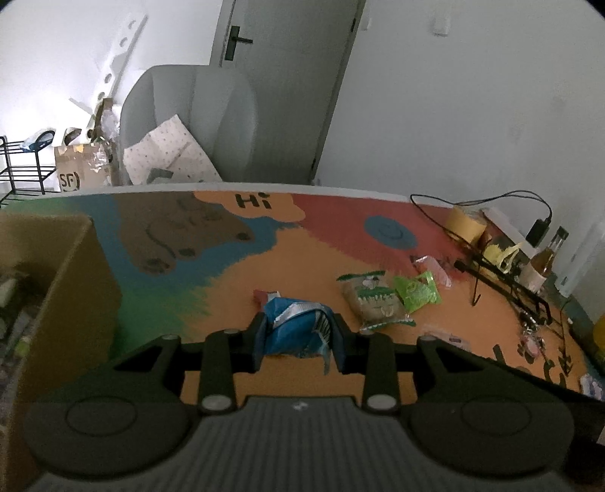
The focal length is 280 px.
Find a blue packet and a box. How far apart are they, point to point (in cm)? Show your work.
Blue packet: at (301, 330), depth ≈ 13.3 cm
Box: at (59, 251), depth ≈ 15.1 cm
Offset across the image ≈ 18.1 cm
Depth offset = 15.1 − 13.3 = 1.8 cm
Straight-line distance = √(offset across the image² + depth offset²) = √(18.1² + 1.8²) = 18.2 cm
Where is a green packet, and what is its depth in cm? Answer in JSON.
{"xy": [419, 291], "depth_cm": 29.8}
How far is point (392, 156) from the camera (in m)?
1.265
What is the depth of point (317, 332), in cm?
13.6
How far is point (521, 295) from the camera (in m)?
0.389
